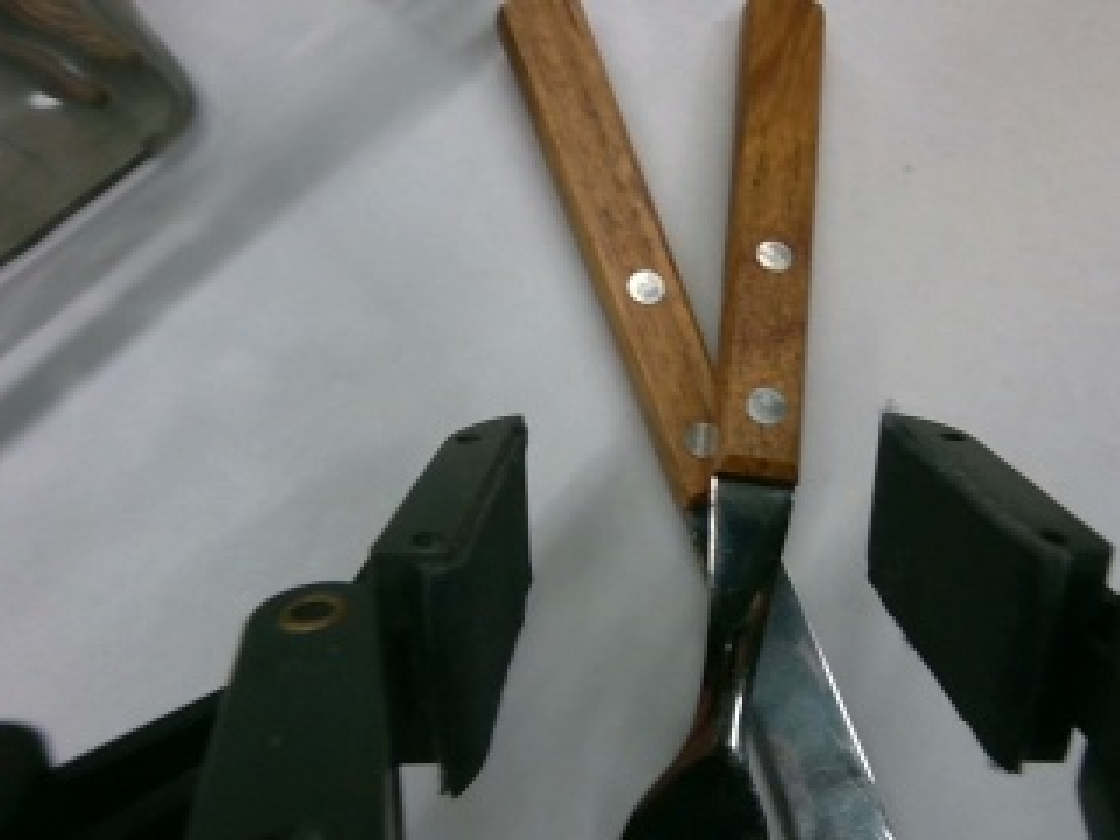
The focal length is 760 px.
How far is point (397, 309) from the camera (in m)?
0.135
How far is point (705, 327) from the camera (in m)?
0.139
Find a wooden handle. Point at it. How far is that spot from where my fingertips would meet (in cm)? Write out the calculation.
Where the fingertips would meet: at (704, 471), depth ≈ 11.4 cm
Wooden handle: at (771, 211), depth ≈ 12.8 cm
Ahead = object depth − fingertip depth = 12.8 − 11.4 = 1.4 cm
Right of the fingertips ≈ 1.3 cm
Down from the fingertips ≈ -4.3 cm
Total distance = √(ahead² + right² + down²) = √(1.4² + 1.3² + (-4.3)²) = 4.7 cm
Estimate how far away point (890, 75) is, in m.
0.155
